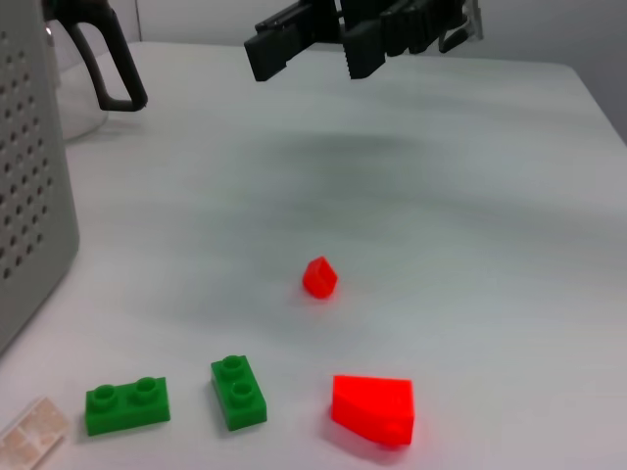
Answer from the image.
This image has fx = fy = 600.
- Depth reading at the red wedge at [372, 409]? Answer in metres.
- ~0.226 metres
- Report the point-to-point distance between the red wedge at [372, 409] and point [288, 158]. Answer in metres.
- ~0.285 metres
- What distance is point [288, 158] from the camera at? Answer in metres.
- ~0.477 metres
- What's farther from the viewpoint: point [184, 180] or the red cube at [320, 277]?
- point [184, 180]
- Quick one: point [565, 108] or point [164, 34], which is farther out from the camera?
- point [164, 34]
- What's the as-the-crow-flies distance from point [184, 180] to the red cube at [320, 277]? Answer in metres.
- ~0.174 metres
